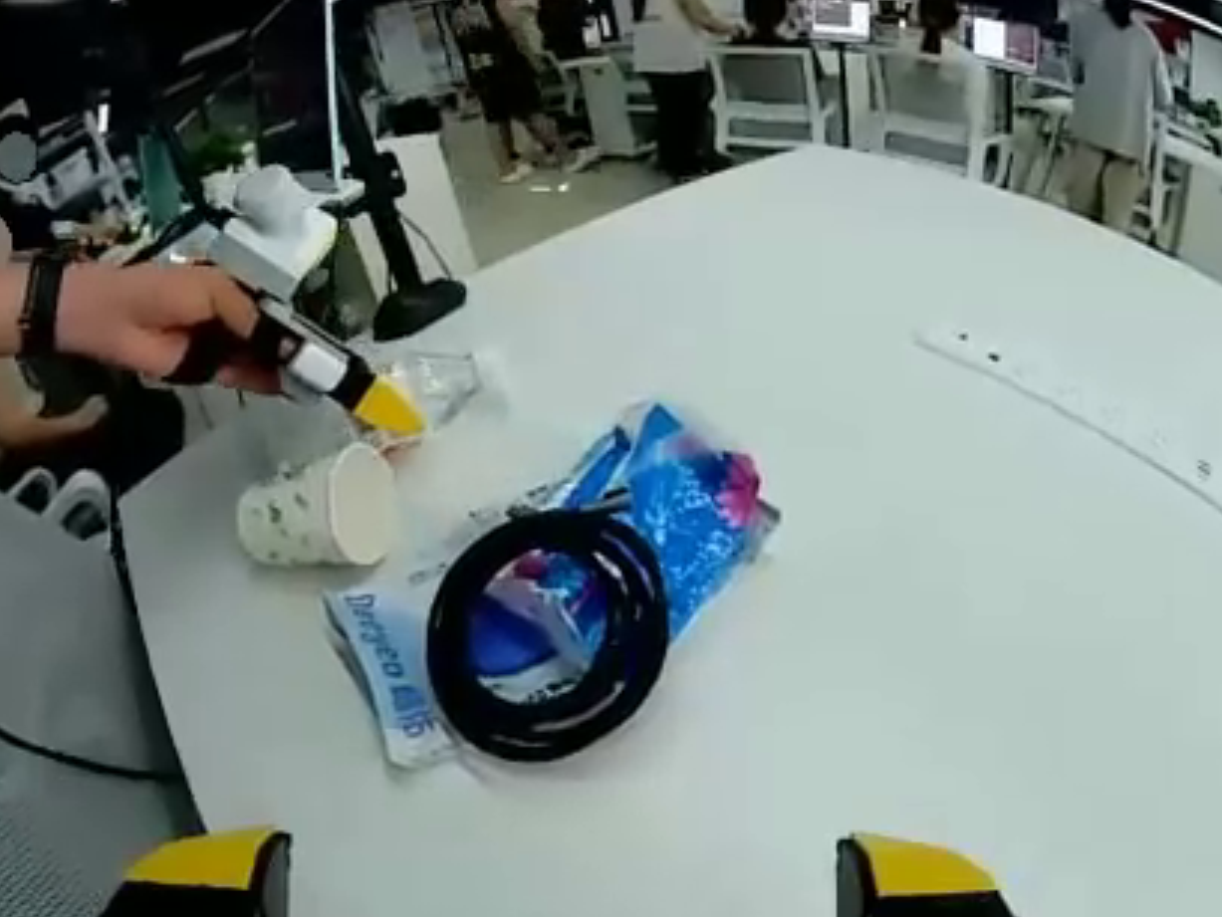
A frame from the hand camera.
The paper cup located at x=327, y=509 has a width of 5.6 centimeters.
